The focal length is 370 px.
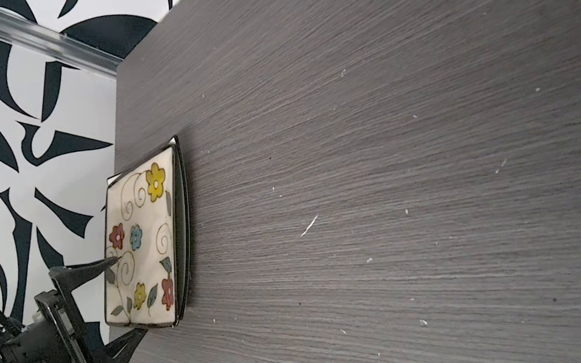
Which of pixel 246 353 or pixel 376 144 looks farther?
pixel 246 353

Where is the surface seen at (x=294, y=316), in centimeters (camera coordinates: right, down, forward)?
(0.2, 11.3, 32.9)

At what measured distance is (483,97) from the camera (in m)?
0.267

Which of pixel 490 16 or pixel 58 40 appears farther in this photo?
pixel 58 40

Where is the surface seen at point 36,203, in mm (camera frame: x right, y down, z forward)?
(-443, 33, 576)

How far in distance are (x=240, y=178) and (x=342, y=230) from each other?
5.44 inches

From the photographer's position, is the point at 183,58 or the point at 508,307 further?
the point at 183,58

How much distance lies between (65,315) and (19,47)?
1.646 ft

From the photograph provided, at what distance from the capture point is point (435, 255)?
0.872 ft

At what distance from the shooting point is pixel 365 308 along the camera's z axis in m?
0.289

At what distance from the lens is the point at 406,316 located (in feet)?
0.886

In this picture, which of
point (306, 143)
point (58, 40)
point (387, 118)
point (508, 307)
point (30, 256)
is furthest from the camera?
point (58, 40)

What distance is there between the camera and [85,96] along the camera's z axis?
682 millimetres

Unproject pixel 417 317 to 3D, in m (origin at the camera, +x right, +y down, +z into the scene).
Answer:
(0.082, 0.088, 0.266)

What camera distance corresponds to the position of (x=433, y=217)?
271 mm

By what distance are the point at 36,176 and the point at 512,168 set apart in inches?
26.06

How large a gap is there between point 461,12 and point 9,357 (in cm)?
47.5

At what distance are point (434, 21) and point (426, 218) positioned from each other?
0.129 m

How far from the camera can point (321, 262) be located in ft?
1.052

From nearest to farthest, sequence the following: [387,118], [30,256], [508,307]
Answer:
1. [508,307]
2. [387,118]
3. [30,256]

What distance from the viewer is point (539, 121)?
0.808 ft

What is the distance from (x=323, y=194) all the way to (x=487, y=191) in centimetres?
11.8

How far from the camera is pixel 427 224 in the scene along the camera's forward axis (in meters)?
0.273
